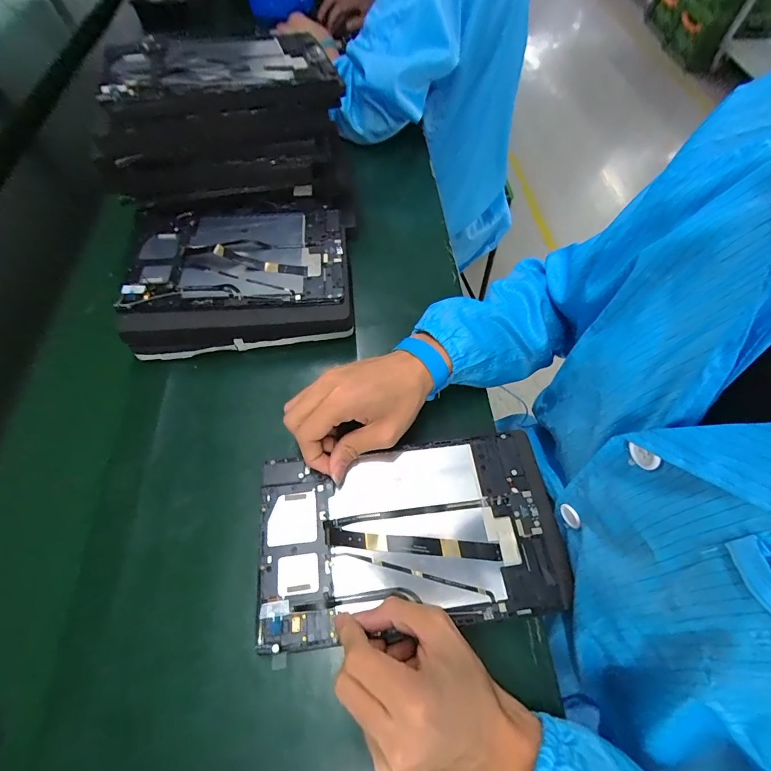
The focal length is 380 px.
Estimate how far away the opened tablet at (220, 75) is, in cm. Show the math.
Edges: (101, 79), (340, 78)
True size: about 26.3 cm
Size in pixels = sqrt((340 - 101)^2 + (79 - 78)^2) = 239 px
Depth = focal length * true size / size in pixels = 380 * 26.3 / 239 = 41.8 cm
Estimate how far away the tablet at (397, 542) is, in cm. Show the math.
Edges: (257, 568), (557, 522)
True size: about 26.2 cm
Size in pixels = sqrt((557 - 257)^2 + (568 - 522)^2) = 304 px
Depth = focal length * true size / size in pixels = 380 * 26.2 / 304 = 32.8 cm
